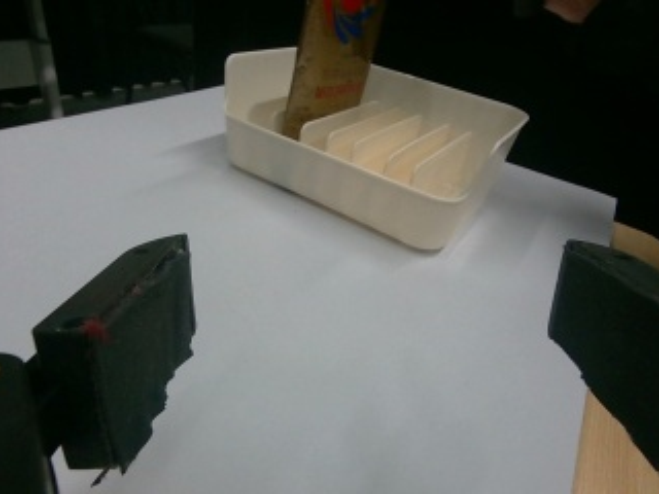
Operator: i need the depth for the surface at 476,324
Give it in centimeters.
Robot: 28.1 cm.
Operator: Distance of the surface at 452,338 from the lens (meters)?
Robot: 0.267 m.
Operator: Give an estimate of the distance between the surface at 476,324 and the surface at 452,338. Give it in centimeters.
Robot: 2.5 cm.
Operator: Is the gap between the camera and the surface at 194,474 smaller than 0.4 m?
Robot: Yes.
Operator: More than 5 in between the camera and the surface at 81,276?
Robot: Yes.
